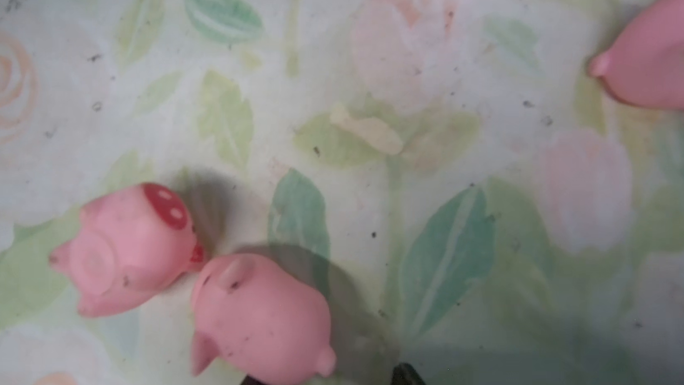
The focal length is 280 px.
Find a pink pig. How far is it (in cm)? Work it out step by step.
Pixel: (134, 246)
Edge pixels: (70, 279), (187, 211)
Size in pixels = sqrt((187 - 70)**2 + (279 - 211)**2) = 135 px
True size ~ 3.9 cm
Distance = focal length * true size / size in pixels = 280 * 3.9 / 135 = 8.1 cm
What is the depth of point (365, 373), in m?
0.097
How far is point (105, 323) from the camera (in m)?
0.108
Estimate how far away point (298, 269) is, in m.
0.102
